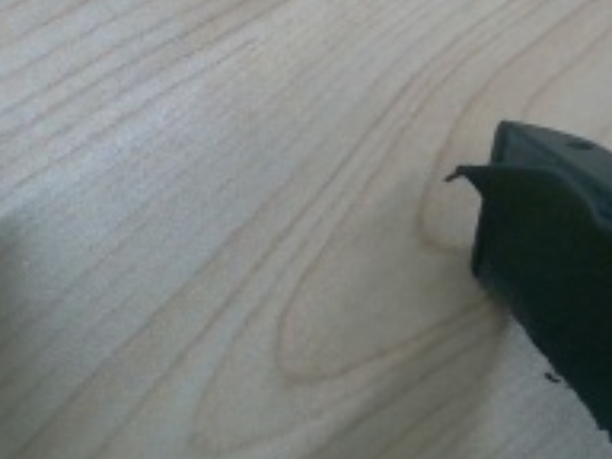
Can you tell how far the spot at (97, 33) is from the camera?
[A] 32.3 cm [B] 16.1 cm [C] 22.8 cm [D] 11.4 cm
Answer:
D
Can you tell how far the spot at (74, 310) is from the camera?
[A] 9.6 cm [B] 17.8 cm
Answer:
A
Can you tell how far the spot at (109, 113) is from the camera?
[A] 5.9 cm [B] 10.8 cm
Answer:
B
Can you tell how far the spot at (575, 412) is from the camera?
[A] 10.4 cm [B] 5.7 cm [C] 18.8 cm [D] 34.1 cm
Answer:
A
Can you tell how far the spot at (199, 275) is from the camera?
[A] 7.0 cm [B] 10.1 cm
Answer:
B
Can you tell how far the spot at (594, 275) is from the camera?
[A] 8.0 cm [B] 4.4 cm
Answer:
A
